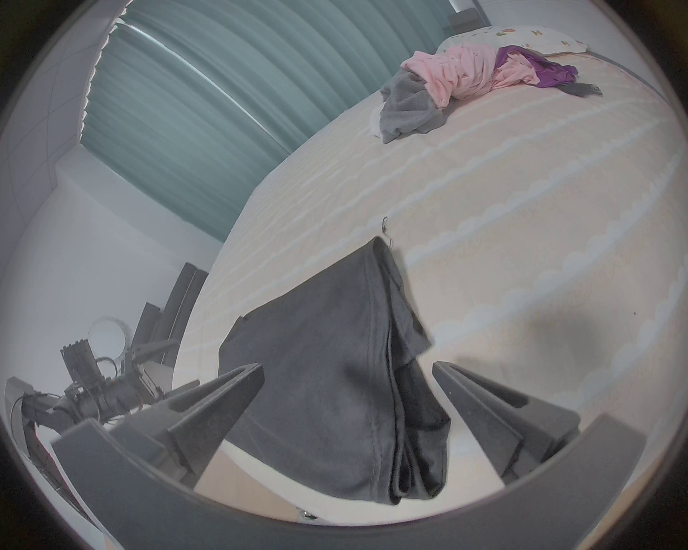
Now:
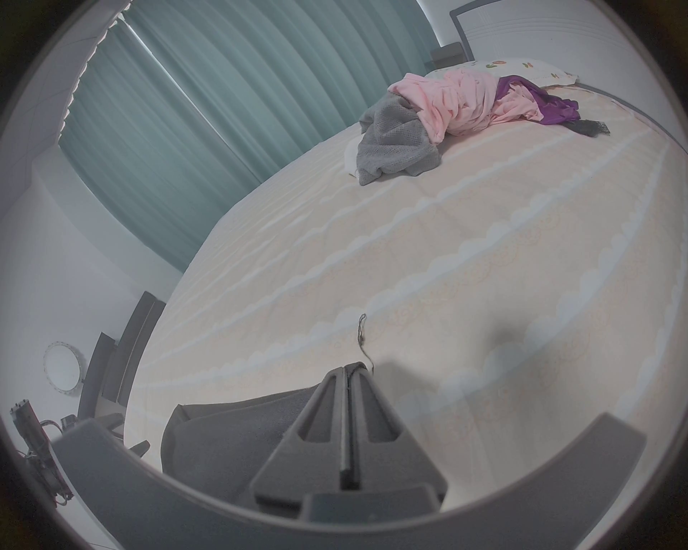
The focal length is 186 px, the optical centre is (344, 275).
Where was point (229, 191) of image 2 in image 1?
[261, 164]
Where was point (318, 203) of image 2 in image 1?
[350, 160]
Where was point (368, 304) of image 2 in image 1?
[388, 211]
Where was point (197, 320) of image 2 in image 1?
[253, 260]
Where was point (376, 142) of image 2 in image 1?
[394, 109]
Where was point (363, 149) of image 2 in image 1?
[384, 115]
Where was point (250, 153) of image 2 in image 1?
[278, 126]
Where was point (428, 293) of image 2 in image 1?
[425, 199]
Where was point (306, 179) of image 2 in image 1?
[338, 143]
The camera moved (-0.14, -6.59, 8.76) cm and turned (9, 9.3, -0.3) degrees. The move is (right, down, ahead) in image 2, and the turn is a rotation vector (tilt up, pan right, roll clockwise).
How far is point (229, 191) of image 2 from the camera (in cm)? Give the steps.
Same point in image 1: (261, 164)
Lens distortion: too large to triangulate
Estimated depth ~ 135.3 cm
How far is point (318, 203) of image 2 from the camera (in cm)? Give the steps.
Same point in image 1: (350, 160)
Lens distortion: too large to triangulate
Estimated depth ~ 31.9 cm
